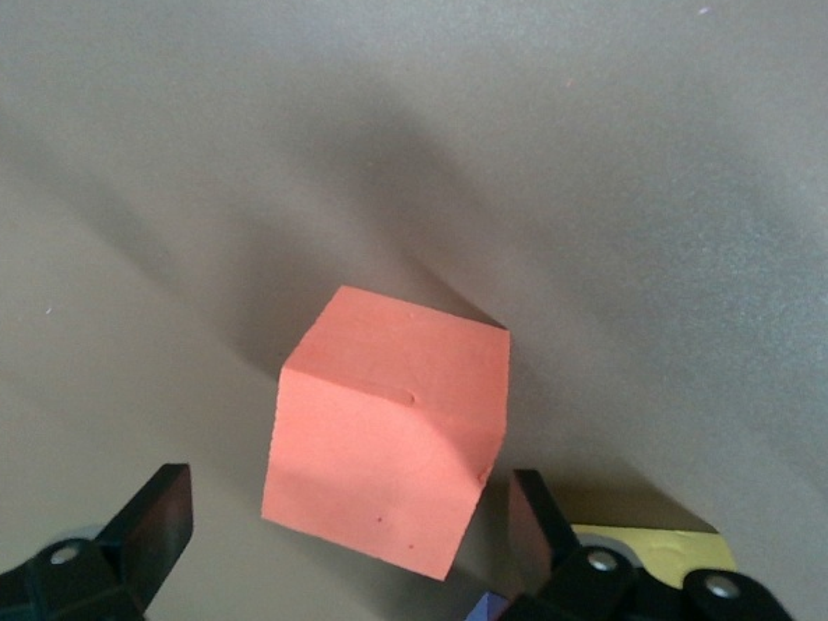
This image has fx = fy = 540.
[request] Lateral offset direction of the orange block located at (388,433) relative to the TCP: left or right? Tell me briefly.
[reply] Right for the orange block located at (388,433).
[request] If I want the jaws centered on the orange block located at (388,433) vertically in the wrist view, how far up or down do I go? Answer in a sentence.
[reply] Moving 1.0 in up aligns it.
